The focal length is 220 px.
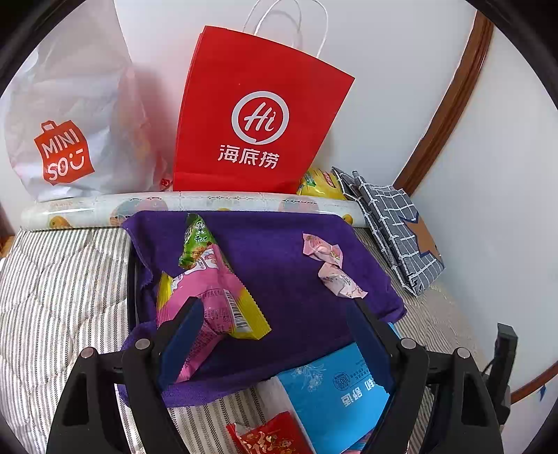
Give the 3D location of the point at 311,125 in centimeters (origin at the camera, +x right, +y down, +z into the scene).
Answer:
(5.6, -17.9, 29.3)

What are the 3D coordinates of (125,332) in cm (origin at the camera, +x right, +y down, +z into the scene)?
(-14.6, 8.8, 15.9)

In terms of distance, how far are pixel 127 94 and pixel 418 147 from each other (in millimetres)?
755

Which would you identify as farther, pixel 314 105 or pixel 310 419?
pixel 314 105

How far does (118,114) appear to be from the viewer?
0.166m

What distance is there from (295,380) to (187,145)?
30.5 cm

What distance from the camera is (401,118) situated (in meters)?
0.444

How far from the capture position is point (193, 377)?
0.140 m

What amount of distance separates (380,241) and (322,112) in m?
0.271

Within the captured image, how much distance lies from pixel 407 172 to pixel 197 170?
644 mm

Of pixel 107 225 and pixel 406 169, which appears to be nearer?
pixel 107 225

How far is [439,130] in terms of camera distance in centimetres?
45.4

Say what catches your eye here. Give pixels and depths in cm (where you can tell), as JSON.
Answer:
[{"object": "green packet", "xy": [195, 240], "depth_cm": 20.7}, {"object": "white Miniso bag", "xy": [70, 129]}, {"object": "purple towel", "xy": [279, 265], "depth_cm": 28.6}, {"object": "red paper bag", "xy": [258, 115], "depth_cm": 26.2}, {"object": "pink-and-yellow snack bag", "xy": [209, 297], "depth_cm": 15.6}]

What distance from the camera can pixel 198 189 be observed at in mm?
320

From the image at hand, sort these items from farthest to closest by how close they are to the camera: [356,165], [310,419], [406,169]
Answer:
[406,169]
[356,165]
[310,419]

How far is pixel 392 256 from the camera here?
0.376 metres

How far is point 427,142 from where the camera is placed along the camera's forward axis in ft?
1.644

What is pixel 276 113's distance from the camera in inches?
10.49
